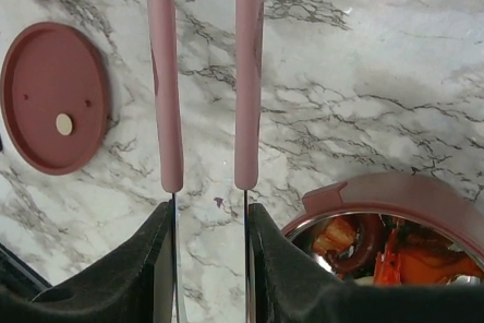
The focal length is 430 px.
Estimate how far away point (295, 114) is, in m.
0.319
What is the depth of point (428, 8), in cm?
26.7
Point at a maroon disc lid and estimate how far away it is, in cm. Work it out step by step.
Pixel: (55, 93)
Opposite edges: (55, 23), (55, 174)
Span in pixels = 174 − 23 = 151 px
Real span ≈ 14.2 cm
Depth = focal length × real span / span in pixels = 430 × 14.2 / 151 = 40.4 cm
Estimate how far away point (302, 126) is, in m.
0.318
